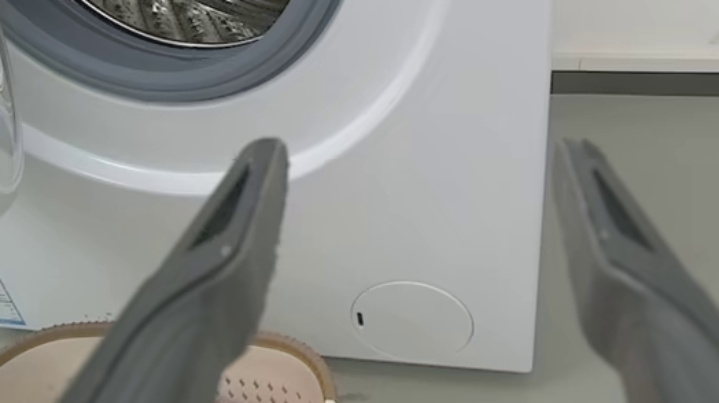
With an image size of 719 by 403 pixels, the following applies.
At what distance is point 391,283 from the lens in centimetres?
62.2

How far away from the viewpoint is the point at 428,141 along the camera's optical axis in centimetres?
51.6

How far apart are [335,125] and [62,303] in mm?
383

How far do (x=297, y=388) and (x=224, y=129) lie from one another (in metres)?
0.220

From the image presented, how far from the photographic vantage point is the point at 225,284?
8.8 centimetres

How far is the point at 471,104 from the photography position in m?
0.488

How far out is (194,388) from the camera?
8.0 cm

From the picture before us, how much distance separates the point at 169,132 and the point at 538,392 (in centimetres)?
43.0

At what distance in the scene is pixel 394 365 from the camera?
732 millimetres

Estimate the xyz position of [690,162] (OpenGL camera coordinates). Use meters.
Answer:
(0.469, 0.055, -0.938)

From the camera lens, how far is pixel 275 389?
0.598 m

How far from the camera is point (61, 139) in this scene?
0.610m

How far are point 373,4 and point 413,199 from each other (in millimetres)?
164

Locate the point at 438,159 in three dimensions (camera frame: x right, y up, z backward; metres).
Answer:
(0.060, 0.034, -0.525)

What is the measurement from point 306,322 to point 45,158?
0.278 meters

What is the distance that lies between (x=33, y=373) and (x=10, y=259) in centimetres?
15.1

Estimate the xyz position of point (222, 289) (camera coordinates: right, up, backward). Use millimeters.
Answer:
(-17, -11, -87)

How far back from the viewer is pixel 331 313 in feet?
2.172
